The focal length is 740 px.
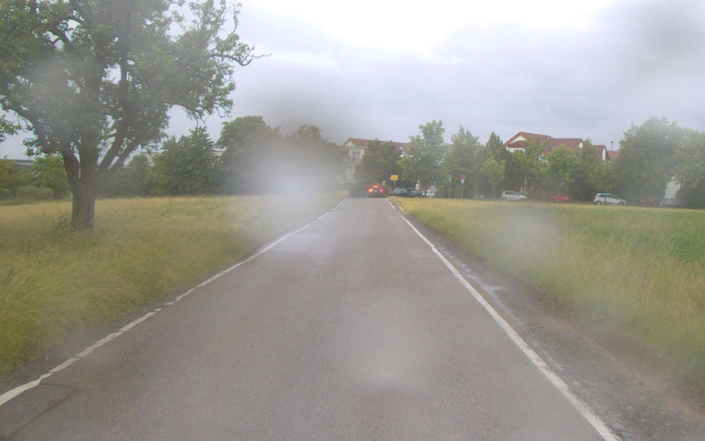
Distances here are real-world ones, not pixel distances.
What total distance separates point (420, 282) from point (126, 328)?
17.6 ft

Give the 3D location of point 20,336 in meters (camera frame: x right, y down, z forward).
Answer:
(-3.14, 1.05, 7.28)

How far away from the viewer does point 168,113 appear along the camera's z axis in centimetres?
2184

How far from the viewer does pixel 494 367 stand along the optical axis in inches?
261

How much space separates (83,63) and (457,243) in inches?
417

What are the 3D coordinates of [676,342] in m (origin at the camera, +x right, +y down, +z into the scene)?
(2.92, 1.05, 6.62)

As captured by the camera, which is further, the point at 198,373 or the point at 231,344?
the point at 231,344

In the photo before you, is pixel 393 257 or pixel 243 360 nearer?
pixel 243 360

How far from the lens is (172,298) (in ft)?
35.2

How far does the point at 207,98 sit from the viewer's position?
17823 millimetres

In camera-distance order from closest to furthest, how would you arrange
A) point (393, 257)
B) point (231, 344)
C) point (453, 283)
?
point (231, 344), point (453, 283), point (393, 257)

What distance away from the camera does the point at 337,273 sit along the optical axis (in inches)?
516

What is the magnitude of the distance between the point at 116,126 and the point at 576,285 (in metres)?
13.7

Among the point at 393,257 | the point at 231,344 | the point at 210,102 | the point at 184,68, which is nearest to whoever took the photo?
the point at 231,344

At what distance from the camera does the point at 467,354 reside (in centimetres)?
706

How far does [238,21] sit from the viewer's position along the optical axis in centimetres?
1761

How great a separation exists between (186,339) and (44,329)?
4.54 feet

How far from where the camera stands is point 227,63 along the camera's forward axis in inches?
718

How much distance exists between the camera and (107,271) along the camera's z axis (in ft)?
33.0

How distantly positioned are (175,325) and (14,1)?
1294 cm

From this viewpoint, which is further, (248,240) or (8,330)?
(248,240)

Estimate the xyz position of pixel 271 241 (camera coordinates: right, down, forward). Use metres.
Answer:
(-2.27, 0.56, 21.25)

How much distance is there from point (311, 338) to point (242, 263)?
808cm
